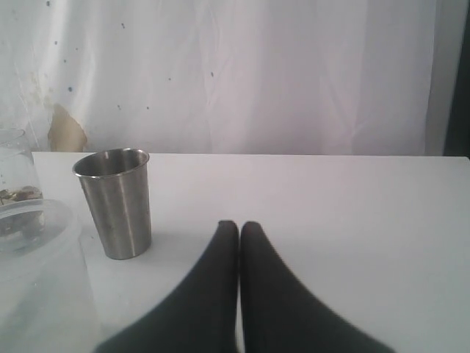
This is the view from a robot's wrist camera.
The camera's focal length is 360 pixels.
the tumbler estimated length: 13.0 centimetres.
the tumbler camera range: 38.4 centimetres.
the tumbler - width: 6.7 centimetres.
